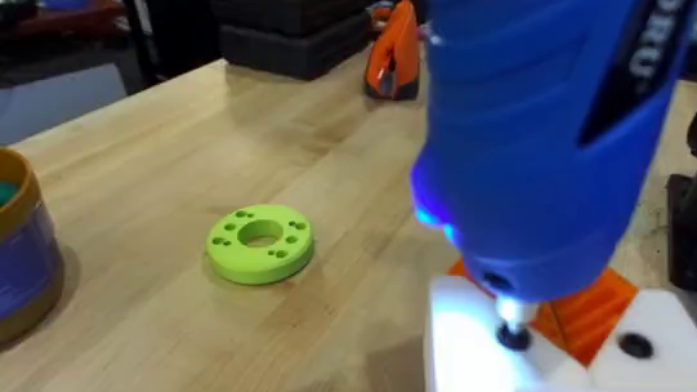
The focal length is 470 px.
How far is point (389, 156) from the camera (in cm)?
56.5
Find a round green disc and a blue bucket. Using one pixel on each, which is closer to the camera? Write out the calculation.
Round green disc: at (260, 243), depth ≈ 42.1 cm
Blue bucket: at (23, 250), depth ≈ 30.5 cm
Comparison: 30.5 < 42.1
Answer: blue bucket
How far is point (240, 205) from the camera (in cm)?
46.8
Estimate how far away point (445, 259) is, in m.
0.424
